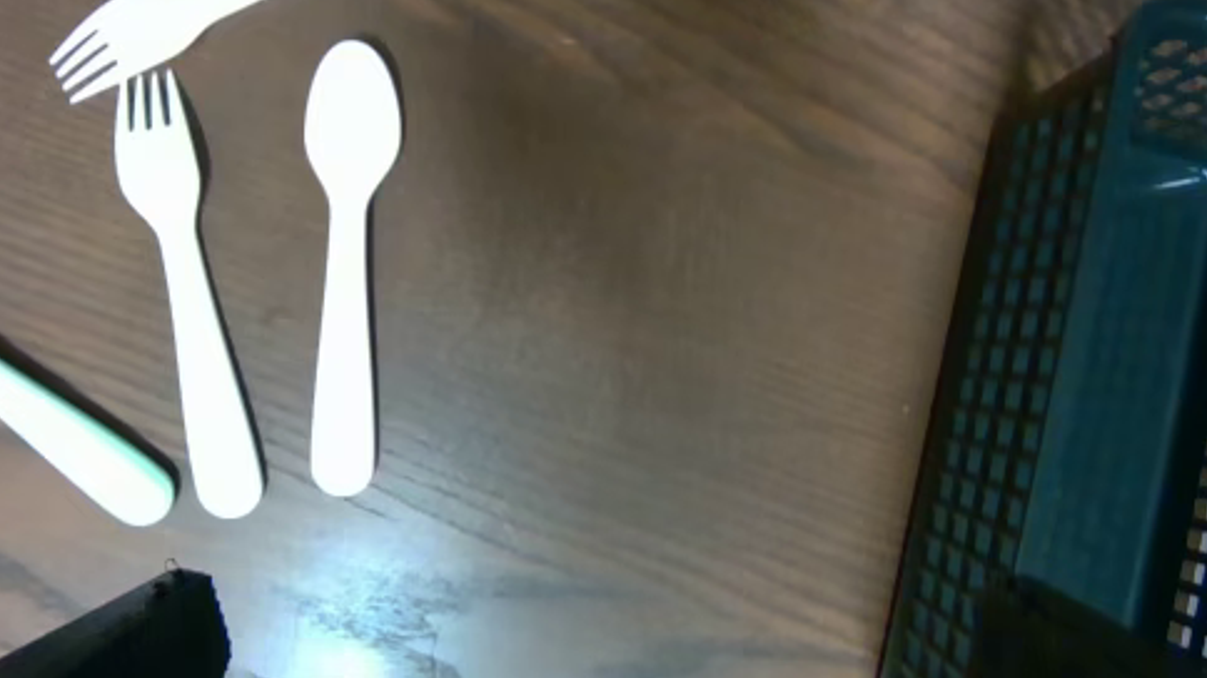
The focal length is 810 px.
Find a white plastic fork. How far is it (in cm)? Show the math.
Location: (153, 150)
Endpoints: (138, 78), (235, 516)
Apparent size = sqrt((235 - 138)^2 + (516 - 78)^2) = 449 px
Physical size ≈ 16.1 cm
Depth = focal length * physical size / apparent size = 810 * 16.1 / 449 = 29.0 cm
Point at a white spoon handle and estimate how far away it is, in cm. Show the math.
Location: (342, 392)
Endpoints: (344, 203), (344, 494)
Apparent size = 494 - 203 = 291 px
Physical size ≈ 10.7 cm
Depth = focal length * physical size / apparent size = 810 * 10.7 / 291 = 29.8 cm
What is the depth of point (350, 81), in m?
0.294
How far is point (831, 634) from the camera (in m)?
0.318
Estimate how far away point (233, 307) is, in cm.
29.3
